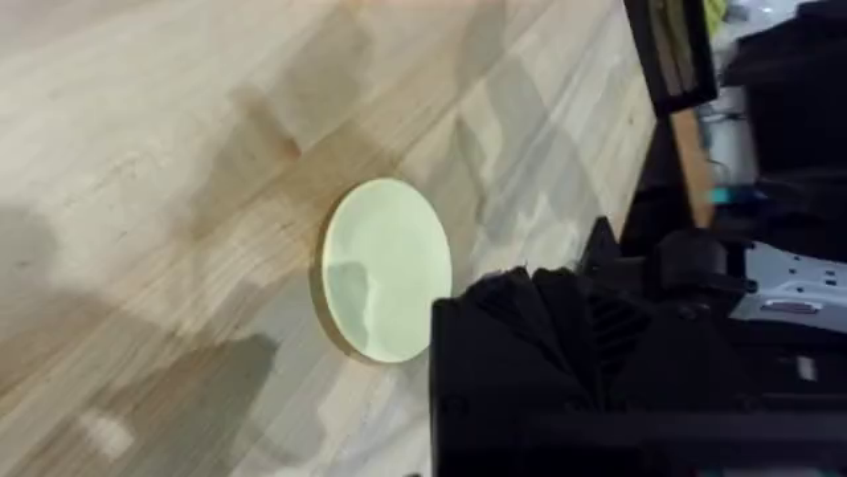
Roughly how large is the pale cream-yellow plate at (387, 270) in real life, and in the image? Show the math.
Real span ≈ 11.6 cm
Edge pixels: (361, 355), (407, 184)
Span in the image = √((407 - 361)² + (355 - 184)²) = 177 px
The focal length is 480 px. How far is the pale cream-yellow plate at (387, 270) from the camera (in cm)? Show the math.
Distance from the camera = focal length · real span / span in the image = 480 · 11.6 / 177 = 31.5 cm
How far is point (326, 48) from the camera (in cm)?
28.6
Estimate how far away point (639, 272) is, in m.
0.504
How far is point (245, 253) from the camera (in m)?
0.236
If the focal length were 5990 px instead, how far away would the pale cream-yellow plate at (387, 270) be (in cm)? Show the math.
Distance from the camera = focal length · real span / span in the image = 5990 · 11.6 / 177 = 392.6 cm
